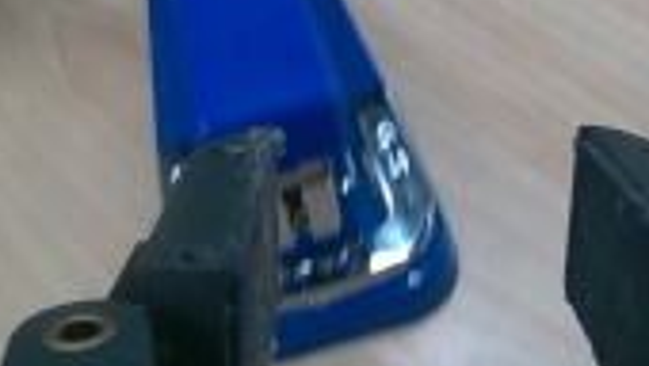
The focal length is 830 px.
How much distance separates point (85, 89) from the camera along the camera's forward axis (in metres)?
0.227

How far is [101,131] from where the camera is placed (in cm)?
21.6

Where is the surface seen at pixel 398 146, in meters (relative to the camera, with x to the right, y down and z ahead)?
(0.016, -0.008, 0.177)

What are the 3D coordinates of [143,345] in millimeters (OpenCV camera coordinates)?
(-14, 13, 68)

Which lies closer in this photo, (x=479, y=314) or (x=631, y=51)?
(x=479, y=314)

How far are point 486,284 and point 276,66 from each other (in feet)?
0.213

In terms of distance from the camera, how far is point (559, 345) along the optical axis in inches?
6.35

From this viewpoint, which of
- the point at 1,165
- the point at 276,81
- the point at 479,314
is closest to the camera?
the point at 276,81

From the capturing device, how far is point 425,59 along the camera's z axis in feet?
0.705

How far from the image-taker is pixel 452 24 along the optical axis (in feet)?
0.726

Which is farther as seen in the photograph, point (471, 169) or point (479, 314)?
point (471, 169)

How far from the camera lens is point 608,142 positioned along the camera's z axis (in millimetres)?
93

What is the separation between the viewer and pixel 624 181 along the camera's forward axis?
0.085 m

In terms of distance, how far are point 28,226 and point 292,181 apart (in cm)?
8.4

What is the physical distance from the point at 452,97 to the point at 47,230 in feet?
0.336

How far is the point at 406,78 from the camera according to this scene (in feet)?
0.696

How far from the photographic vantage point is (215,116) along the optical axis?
140 millimetres

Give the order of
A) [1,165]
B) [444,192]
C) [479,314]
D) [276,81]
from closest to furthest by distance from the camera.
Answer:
[276,81] → [479,314] → [444,192] → [1,165]

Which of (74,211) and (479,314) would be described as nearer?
(479,314)

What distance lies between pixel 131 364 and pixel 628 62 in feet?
0.561

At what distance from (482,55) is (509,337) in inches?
3.17

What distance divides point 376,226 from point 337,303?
0.017 m

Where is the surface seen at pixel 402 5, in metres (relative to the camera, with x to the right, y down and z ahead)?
(0.022, -0.050, 0.229)
